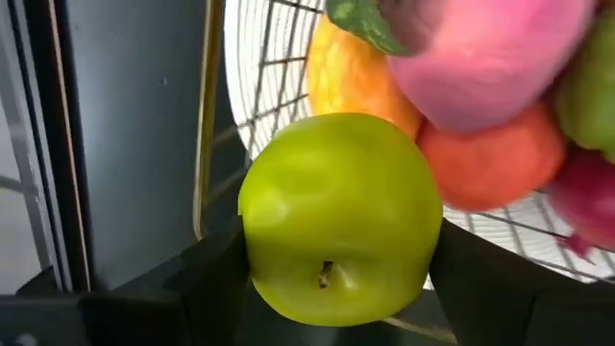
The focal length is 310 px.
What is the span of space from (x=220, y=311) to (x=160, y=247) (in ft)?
0.910

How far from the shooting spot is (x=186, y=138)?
10.20 inches

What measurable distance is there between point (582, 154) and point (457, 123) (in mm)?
84

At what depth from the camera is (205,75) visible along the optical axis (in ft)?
0.345

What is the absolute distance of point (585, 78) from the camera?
12.5 cm

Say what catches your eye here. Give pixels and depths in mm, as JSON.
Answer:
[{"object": "green apple", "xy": [335, 216], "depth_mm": 82}]

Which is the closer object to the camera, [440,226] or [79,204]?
[440,226]

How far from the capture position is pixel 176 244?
0.311m

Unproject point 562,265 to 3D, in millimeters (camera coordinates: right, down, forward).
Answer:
(196, 70, 239)

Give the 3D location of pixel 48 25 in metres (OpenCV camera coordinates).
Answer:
(-0.199, -0.114, 0.234)

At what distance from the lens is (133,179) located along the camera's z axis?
0.285 metres

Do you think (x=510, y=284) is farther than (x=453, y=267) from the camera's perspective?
No

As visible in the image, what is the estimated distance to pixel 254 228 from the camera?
90mm

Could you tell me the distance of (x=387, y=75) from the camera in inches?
5.91

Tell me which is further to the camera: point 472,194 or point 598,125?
point 472,194

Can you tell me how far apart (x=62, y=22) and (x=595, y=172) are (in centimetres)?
36.2

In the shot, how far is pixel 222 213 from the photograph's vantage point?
0.285 meters

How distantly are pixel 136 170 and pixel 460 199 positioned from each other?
0.265 metres
